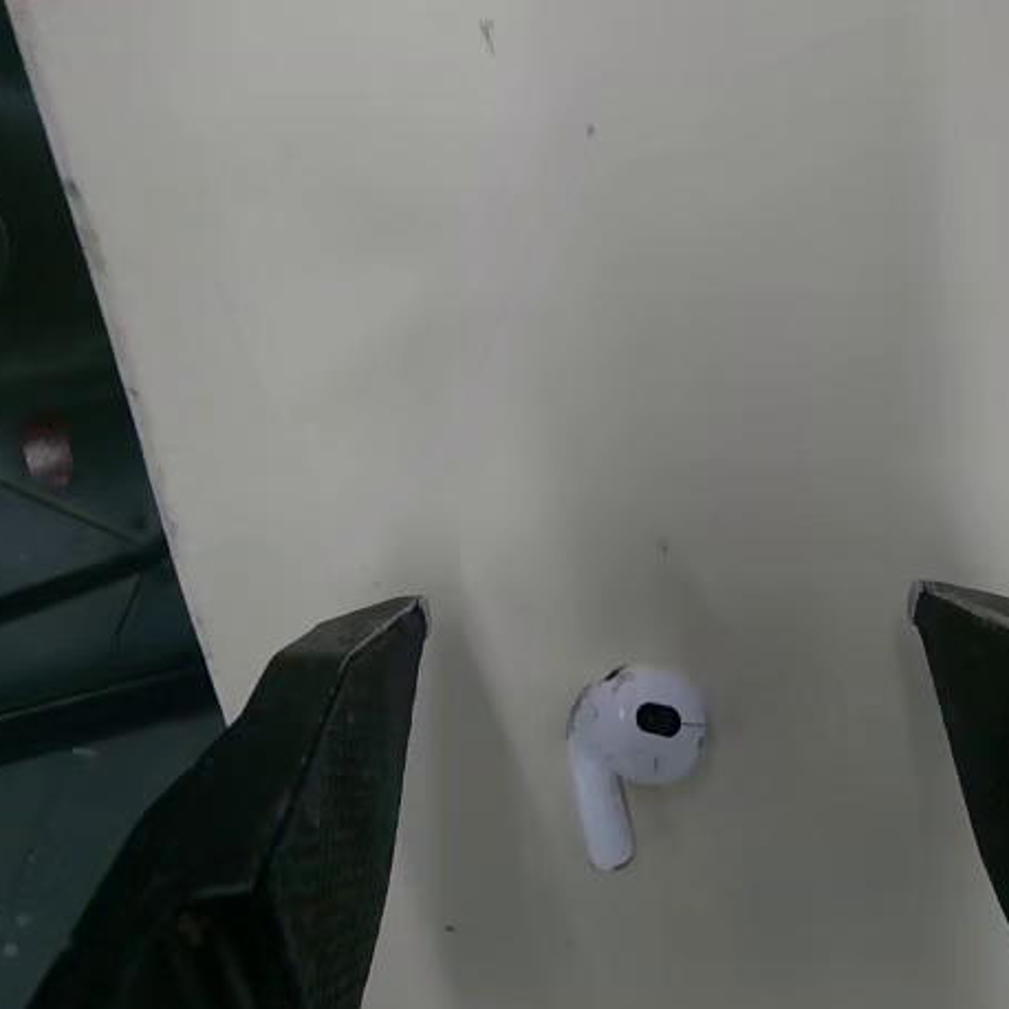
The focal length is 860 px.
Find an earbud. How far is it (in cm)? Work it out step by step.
Location: (637, 721)
Edges: (580, 813), (677, 674)
Size in the image = sqrt((677 - 580)^2 + (813 - 674)^2) = 169 px
True size ≈ 2.4 cm
Depth = focal length * true size / size in the image = 860 * 2.4 / 169 = 12.2 cm
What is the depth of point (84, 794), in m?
0.831
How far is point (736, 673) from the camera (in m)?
0.120
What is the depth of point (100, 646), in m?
0.819
